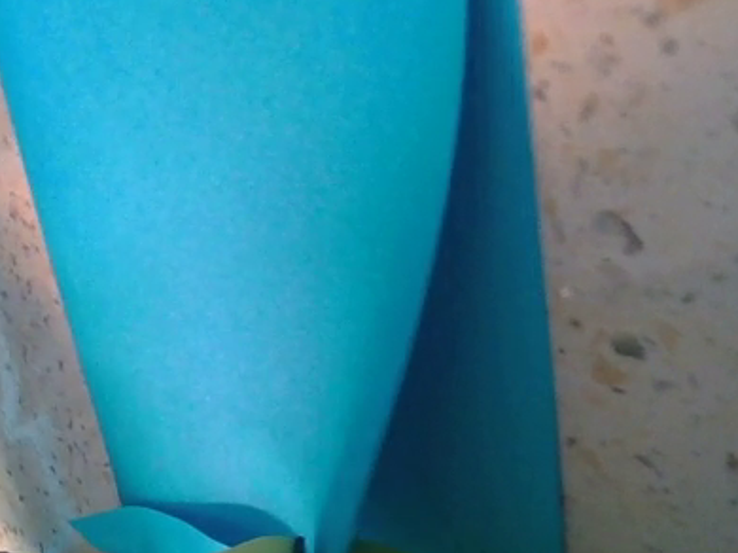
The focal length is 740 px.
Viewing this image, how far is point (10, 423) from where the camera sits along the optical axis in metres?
0.178

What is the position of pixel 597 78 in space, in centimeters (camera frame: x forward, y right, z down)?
(6.4, 1.9, -1.7)

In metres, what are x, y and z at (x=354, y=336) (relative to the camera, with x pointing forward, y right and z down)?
(0.091, -0.002, 0.007)

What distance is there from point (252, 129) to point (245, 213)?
1.1 centimetres

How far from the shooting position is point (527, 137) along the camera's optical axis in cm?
7.0

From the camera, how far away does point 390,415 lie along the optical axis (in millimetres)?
91

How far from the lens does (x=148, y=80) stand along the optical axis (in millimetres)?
105

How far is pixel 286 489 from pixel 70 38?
78 mm

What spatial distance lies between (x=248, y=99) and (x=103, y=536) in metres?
0.109

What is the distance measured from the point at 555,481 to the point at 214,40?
66 mm

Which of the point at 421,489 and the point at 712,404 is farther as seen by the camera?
the point at 421,489

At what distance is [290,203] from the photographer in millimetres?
93

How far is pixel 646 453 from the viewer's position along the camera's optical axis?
7.0 cm

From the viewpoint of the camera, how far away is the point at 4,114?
13.7cm

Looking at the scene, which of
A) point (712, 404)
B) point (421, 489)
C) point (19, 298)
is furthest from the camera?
point (19, 298)

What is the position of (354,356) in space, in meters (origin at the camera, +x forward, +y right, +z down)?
(0.092, -0.002, 0.010)

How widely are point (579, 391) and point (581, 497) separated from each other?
0.012 meters

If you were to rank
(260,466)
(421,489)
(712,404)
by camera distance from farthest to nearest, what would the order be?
(260,466)
(421,489)
(712,404)

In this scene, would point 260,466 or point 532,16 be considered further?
point 260,466

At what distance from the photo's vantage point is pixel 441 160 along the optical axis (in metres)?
0.077

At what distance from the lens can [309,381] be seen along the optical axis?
0.326ft

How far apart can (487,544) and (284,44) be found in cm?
6.2
